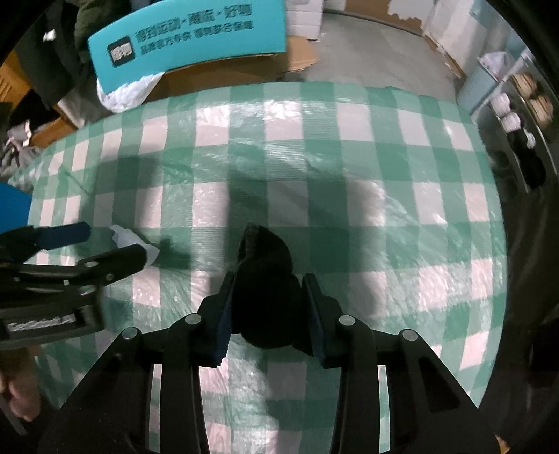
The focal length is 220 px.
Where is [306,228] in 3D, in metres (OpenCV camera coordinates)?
(0.026, 0.002, 0.156)

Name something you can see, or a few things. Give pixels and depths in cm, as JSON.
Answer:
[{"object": "black sock", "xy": [266, 279], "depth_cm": 9.7}, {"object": "green-and-white checked tablecloth", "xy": [314, 157], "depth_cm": 15.9}]

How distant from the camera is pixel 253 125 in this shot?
162mm

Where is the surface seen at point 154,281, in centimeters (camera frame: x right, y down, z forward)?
(-9.7, 4.6, 15.7)

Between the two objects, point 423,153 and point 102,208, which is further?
point 102,208

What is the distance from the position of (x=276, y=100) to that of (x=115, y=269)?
17.0 cm

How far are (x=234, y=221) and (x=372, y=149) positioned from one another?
4.92 inches

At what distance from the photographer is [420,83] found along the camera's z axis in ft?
2.070

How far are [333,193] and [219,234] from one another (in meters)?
0.091

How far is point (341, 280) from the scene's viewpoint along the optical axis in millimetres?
147

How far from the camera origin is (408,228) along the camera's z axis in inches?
5.69

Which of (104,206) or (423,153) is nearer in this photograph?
(423,153)

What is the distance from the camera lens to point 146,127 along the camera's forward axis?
0.550ft

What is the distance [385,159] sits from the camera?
0.152 m

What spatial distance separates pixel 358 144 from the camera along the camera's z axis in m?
0.155

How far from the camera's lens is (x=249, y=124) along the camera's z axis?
6.40 inches

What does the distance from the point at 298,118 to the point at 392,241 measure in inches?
4.81
